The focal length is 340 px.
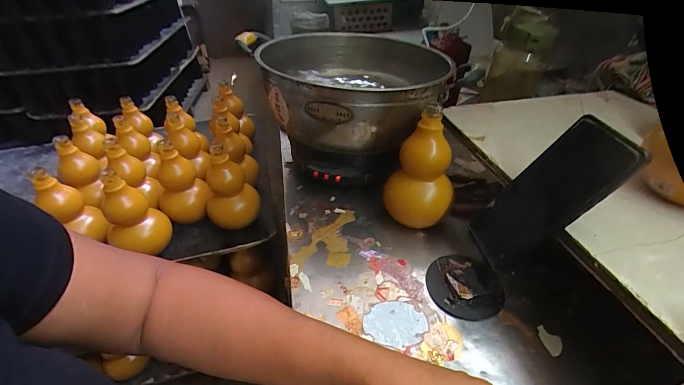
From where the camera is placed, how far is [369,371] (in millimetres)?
223

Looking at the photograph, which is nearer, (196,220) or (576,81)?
(196,220)

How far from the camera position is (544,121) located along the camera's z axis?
1.640 feet

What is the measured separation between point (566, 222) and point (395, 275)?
7.78 inches

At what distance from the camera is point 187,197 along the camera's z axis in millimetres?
648

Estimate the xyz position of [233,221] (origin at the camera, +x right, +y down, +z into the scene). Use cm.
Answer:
(-21.2, 5.7, 66.0)

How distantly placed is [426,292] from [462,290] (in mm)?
43

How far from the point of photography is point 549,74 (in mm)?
944

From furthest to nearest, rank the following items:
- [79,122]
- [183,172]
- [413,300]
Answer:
[79,122] → [183,172] → [413,300]

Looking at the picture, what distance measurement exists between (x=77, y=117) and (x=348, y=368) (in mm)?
786

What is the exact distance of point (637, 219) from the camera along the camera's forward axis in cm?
32.8

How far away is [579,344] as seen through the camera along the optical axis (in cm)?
36.2

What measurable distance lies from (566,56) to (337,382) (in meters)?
1.057

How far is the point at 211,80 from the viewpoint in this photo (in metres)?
2.275

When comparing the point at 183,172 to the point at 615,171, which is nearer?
the point at 615,171

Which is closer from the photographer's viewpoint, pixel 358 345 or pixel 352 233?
pixel 358 345

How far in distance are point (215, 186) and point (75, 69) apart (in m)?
1.080

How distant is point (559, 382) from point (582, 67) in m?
0.936

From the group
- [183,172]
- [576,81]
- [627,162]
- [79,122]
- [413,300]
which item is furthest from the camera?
[576,81]

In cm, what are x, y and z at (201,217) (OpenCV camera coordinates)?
(-27.7, 4.9, 66.6)

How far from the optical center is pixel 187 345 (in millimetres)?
280

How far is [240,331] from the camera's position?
267 mm

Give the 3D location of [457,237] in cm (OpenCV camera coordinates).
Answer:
(16.2, 6.3, 47.5)
